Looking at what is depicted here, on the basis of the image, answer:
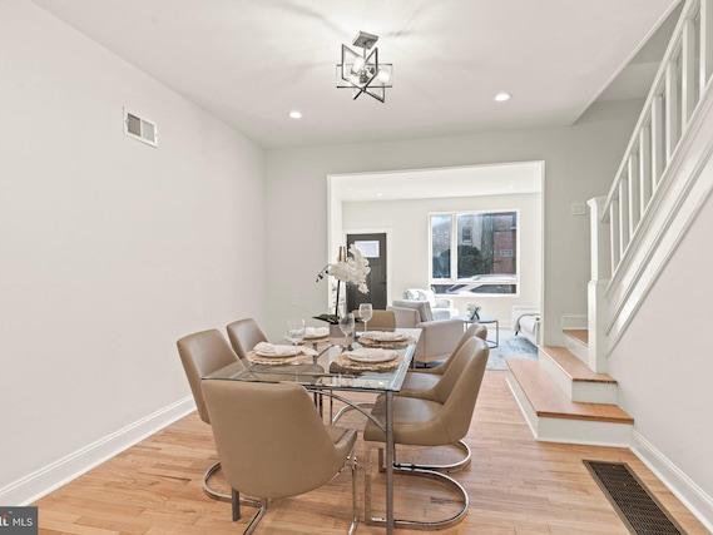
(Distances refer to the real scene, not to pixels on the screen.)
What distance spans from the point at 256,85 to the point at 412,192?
485 centimetres

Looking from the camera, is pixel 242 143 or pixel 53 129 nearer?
pixel 53 129

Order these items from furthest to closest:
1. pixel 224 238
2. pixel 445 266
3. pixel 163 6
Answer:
pixel 445 266
pixel 224 238
pixel 163 6

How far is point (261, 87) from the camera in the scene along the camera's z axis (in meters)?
3.29

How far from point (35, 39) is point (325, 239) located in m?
3.10

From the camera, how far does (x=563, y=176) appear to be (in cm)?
422

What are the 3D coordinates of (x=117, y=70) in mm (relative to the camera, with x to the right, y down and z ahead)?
(-1652, -1357, 2798)

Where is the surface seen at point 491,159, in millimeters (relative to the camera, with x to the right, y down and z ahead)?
(1462, -1165, 4431)

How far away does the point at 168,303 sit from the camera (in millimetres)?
3296

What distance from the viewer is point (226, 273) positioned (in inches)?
163

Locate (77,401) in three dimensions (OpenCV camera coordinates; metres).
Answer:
(-1.71, 0.82, 2.49)

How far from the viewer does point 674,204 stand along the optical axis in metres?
2.29

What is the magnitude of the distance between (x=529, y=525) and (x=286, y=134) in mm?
4000

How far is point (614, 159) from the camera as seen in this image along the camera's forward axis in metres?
4.10

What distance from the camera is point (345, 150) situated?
482 centimetres

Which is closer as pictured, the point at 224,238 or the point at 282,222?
the point at 224,238

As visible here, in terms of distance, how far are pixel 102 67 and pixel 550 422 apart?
12.7 ft

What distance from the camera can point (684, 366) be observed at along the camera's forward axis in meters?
2.17

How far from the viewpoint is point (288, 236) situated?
4968 mm

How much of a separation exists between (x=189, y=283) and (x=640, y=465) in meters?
3.53

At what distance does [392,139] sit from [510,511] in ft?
12.3

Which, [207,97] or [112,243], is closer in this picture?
[112,243]

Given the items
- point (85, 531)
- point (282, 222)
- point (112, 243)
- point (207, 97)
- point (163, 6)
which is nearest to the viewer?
point (85, 531)
